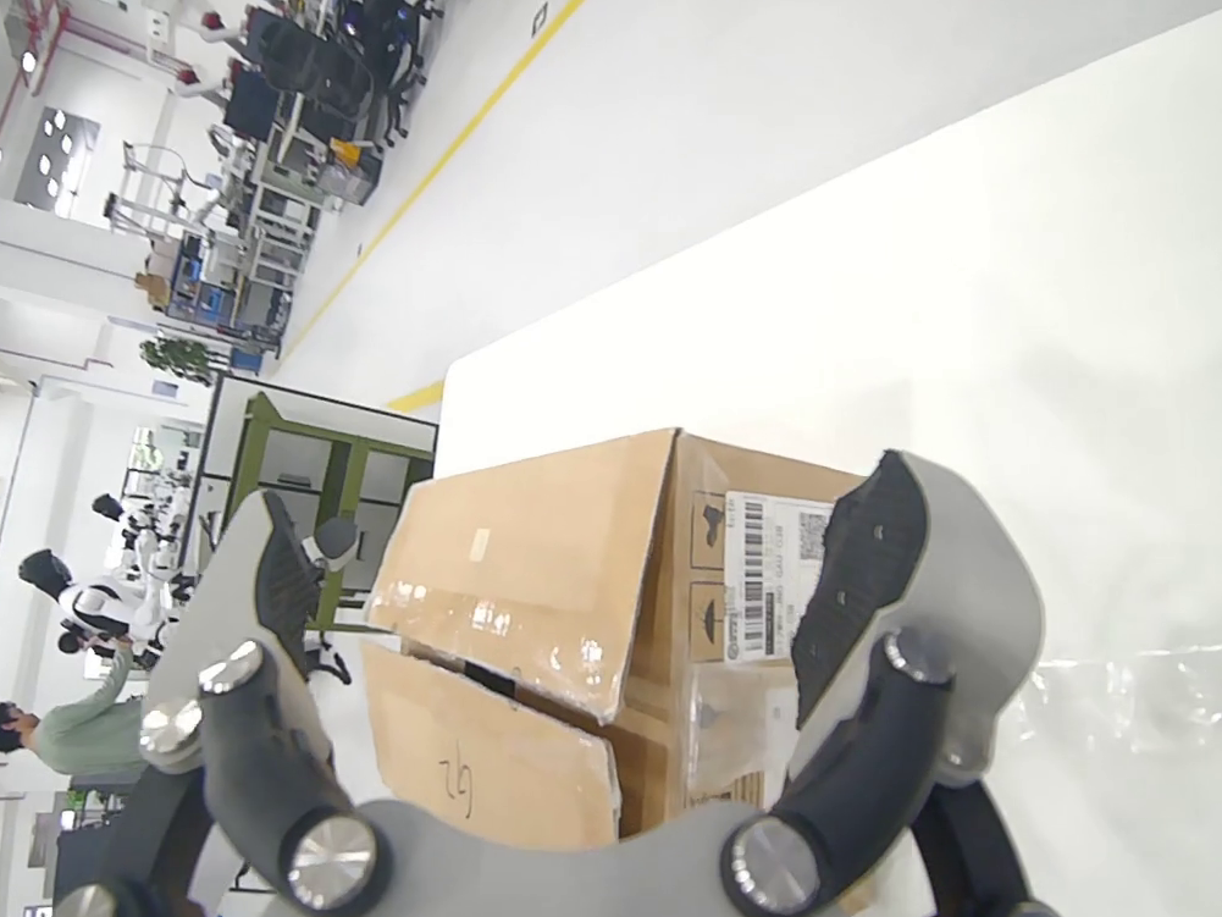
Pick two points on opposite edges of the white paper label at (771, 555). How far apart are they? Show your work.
Real size ≈ 7.5 cm
Edge pixels: (759, 661), (779, 497)
Apparent size = √((779 - 759)² + (661 - 497)²) = 165 px
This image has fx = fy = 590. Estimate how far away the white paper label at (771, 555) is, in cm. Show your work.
Distance from the camera = focal length × real size / apparent size = 590 × 7.5 / 165 = 26.8 cm
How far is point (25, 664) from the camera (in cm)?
491.6
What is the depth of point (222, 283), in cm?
509.3
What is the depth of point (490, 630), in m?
0.30
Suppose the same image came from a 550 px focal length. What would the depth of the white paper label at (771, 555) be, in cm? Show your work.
Distance from the camera = focal length × real size / apparent size = 550 × 7.5 / 165 = 25.0 cm
